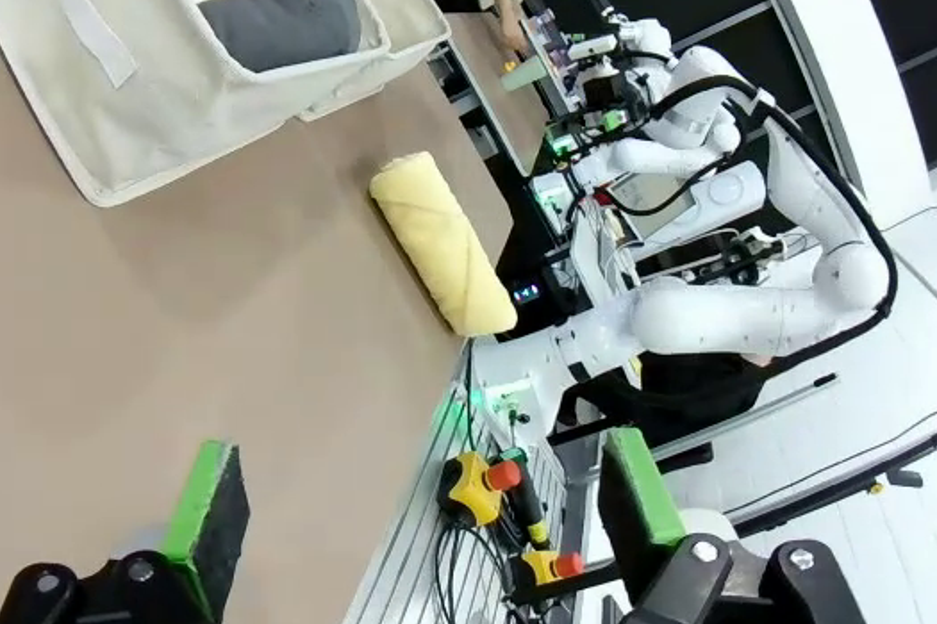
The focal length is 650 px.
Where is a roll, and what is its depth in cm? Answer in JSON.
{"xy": [441, 241], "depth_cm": 70.0}
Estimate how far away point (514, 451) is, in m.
0.991
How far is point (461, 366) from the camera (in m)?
1.080
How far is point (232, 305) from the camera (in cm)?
44.6
